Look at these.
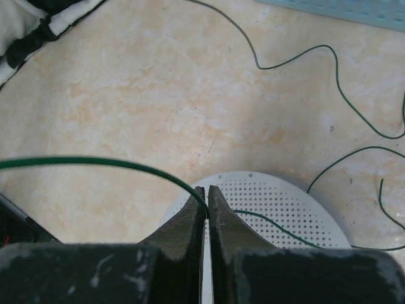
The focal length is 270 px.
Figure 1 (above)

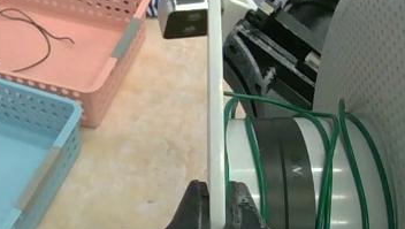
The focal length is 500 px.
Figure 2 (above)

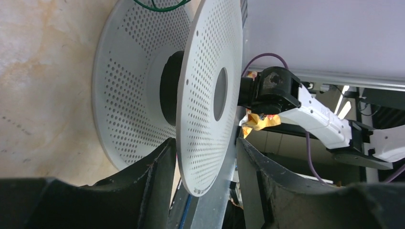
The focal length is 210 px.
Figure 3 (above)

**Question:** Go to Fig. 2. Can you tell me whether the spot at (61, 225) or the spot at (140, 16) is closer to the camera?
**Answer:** the spot at (61, 225)

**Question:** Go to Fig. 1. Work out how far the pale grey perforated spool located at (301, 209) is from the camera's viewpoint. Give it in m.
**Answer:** 0.223 m

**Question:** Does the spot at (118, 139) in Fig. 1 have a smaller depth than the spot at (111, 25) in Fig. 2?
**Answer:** yes

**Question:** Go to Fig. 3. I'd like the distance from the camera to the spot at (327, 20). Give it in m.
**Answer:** 0.583 m

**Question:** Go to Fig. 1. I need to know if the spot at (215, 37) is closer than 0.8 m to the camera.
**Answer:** yes

